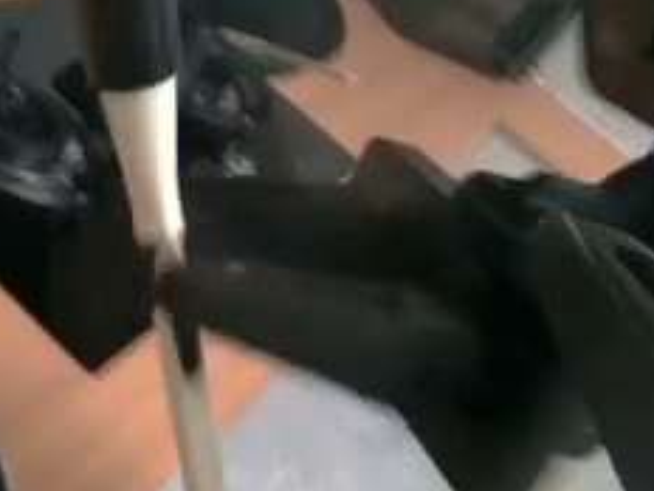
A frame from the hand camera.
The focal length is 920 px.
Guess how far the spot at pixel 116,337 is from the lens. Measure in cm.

~67.1 cm

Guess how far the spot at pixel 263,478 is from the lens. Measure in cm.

~201.7 cm

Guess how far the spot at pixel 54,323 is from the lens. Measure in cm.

~63.4 cm

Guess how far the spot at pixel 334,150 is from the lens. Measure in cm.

~117.3 cm

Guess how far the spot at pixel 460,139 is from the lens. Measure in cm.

~146.0 cm

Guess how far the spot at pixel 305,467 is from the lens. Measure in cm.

~214.0 cm

